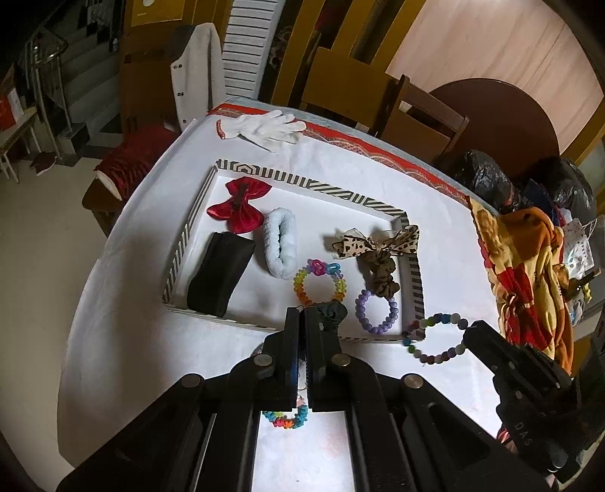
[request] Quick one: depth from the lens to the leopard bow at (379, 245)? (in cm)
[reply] approx. 34.5 cm
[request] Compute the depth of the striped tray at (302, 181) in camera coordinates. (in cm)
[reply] approx. 34.9 cm
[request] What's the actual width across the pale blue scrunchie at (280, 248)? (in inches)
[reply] approx. 1.5 in
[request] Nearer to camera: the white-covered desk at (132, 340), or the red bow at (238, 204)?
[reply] the white-covered desk
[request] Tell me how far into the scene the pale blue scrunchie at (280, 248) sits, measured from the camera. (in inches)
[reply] approx. 10.7 in
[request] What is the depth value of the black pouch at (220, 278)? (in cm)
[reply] approx. 24.0 cm
